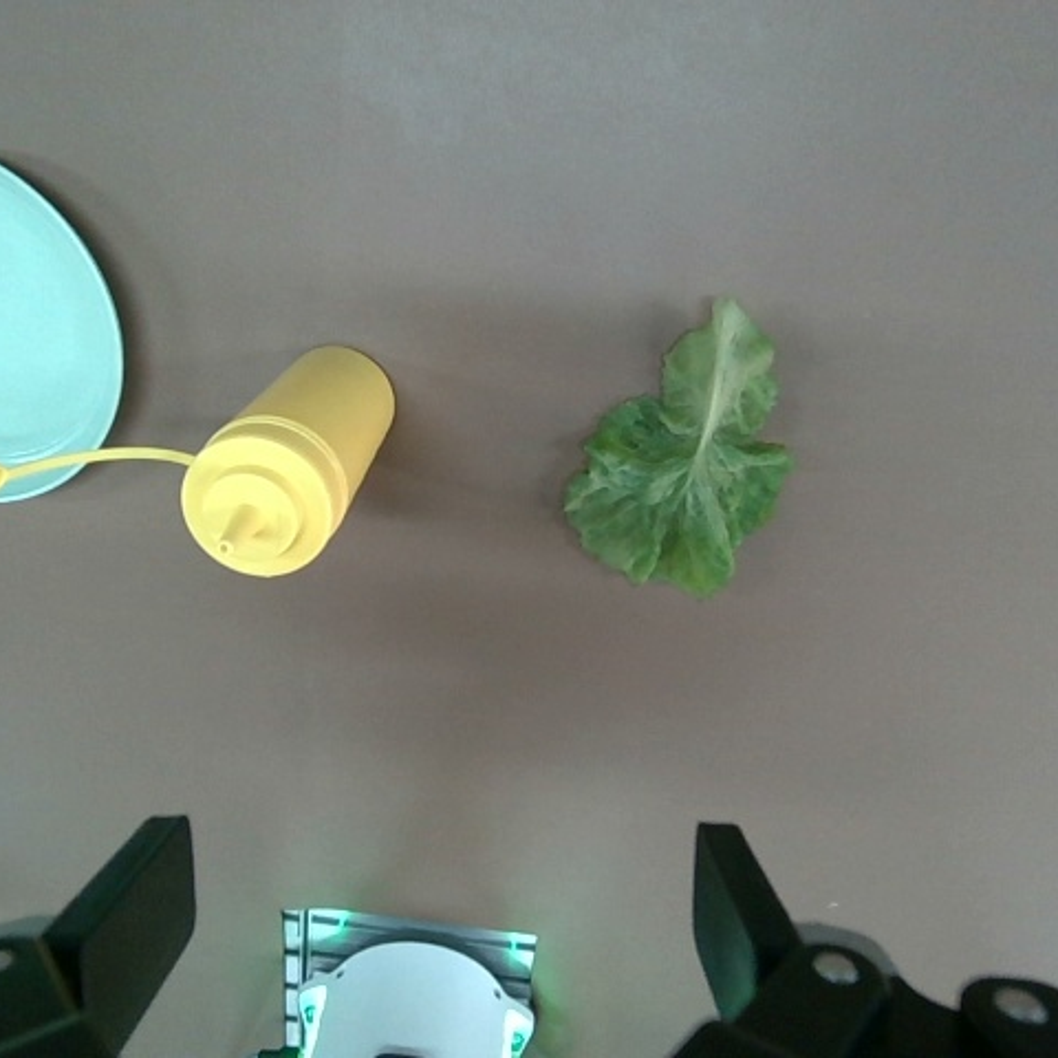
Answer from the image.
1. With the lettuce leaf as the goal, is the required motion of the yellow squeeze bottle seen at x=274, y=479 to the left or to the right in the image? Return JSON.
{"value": "right"}
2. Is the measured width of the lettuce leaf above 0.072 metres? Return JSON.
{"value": true}
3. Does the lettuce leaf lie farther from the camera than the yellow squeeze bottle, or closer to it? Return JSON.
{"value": "farther"}
